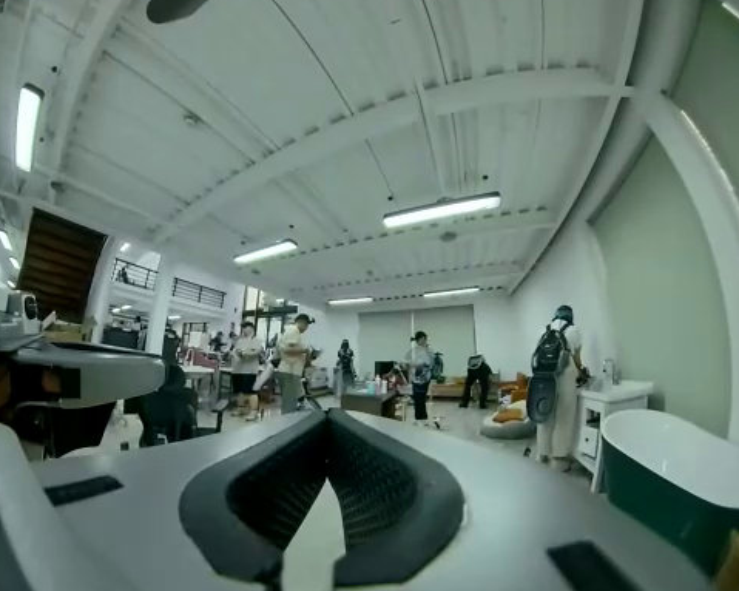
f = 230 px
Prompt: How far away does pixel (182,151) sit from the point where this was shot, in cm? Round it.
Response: 154cm.

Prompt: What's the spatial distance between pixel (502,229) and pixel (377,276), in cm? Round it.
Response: 275cm.

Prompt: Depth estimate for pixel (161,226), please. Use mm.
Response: 2519mm.

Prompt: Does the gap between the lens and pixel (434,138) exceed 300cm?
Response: No.

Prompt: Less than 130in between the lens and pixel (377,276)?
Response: No.

